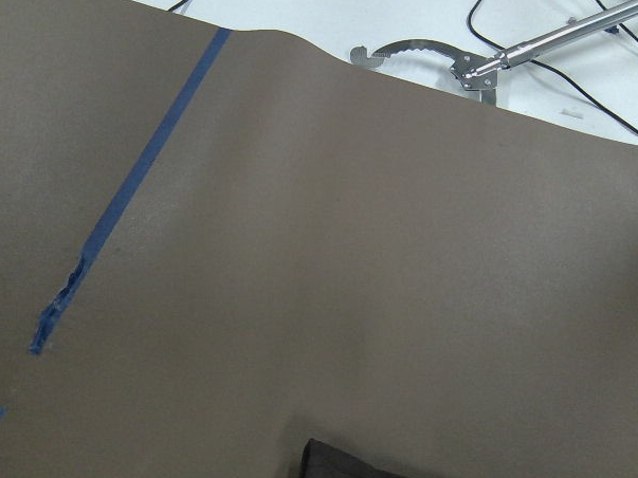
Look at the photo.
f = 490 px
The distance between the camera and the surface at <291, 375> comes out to 25.3 centimetres.
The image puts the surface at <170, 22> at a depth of 36.9 centimetres.
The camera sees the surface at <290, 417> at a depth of 24.4 centimetres.
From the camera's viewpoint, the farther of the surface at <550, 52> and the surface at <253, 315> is the surface at <550, 52>.
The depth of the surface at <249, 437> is 23.8 centimetres.
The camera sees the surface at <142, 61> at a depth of 34.8 centimetres.
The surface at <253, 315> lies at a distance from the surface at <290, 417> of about 5.7 centimetres.
